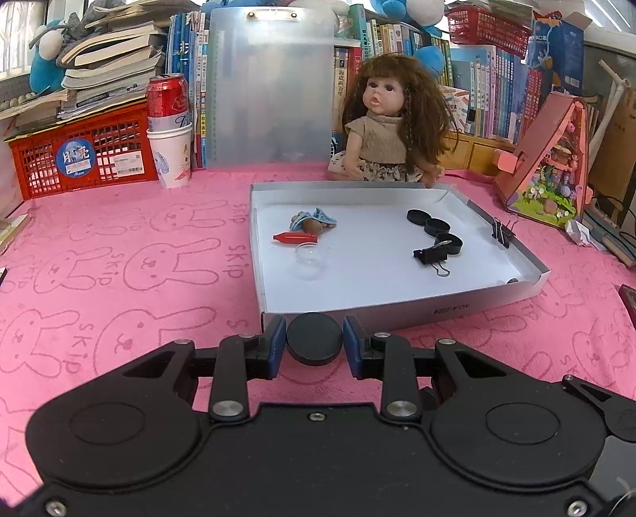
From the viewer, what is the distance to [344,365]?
0.198m

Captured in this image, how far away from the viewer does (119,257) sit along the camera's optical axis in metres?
0.276

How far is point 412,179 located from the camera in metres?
0.475

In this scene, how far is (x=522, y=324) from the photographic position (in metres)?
0.233

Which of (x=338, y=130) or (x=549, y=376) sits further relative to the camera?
(x=338, y=130)

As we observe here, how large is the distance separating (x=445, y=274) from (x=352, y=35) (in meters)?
0.474

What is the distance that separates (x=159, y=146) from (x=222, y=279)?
276 millimetres

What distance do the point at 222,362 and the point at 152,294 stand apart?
0.656 ft

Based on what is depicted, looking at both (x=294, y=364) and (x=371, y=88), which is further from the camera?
(x=371, y=88)

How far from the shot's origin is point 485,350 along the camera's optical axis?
208 mm

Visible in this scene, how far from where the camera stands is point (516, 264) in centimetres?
30.2

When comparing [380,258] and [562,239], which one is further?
[562,239]

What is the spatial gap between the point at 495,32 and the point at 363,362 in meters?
0.761

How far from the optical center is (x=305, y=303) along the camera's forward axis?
245 mm

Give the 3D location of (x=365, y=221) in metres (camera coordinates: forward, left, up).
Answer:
(0.368, -0.060, 0.037)

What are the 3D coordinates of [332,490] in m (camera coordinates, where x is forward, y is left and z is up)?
(0.038, -0.003, -0.041)

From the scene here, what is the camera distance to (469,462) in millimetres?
39

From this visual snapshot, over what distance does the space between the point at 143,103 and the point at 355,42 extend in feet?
1.266

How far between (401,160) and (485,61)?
357 mm

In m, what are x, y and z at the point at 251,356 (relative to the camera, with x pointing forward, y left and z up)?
(0.098, 0.023, -0.037)

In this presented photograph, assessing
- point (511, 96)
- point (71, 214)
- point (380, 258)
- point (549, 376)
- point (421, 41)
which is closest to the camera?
point (549, 376)

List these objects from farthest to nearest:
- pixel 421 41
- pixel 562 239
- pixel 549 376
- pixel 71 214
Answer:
pixel 421 41
pixel 562 239
pixel 71 214
pixel 549 376

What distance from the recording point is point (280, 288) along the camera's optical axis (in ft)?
0.844
